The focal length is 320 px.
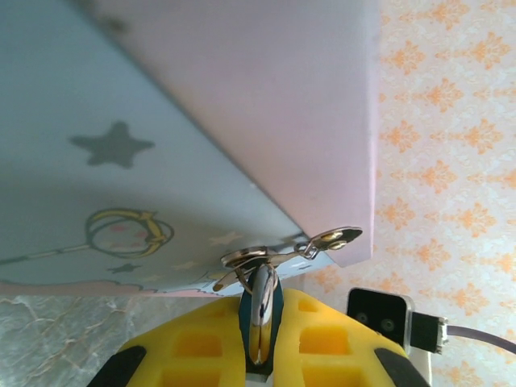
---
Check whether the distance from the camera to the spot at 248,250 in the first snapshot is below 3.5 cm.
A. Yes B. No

B

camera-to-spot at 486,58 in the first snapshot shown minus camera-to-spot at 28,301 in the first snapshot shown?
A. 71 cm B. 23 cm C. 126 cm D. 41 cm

D

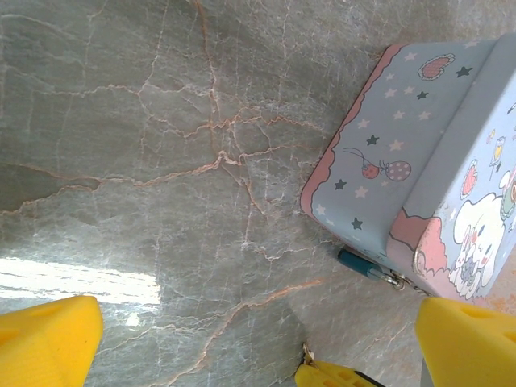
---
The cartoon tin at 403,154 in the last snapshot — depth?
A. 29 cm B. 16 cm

B

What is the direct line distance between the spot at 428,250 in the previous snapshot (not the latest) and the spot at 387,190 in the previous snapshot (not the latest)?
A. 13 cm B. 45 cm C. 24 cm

A

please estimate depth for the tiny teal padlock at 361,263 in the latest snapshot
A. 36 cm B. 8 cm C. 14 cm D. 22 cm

D

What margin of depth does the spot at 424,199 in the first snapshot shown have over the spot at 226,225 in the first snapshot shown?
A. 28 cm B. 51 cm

B

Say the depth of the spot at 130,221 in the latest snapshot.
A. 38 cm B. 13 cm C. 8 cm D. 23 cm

B

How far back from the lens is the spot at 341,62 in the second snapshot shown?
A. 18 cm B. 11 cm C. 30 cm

A

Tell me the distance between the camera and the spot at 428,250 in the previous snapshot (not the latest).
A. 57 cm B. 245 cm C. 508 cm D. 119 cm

A

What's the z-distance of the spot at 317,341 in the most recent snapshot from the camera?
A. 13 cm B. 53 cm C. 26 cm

C

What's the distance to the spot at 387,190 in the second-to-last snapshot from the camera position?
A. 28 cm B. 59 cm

B

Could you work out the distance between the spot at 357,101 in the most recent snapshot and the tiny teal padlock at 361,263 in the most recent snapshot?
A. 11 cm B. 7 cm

A

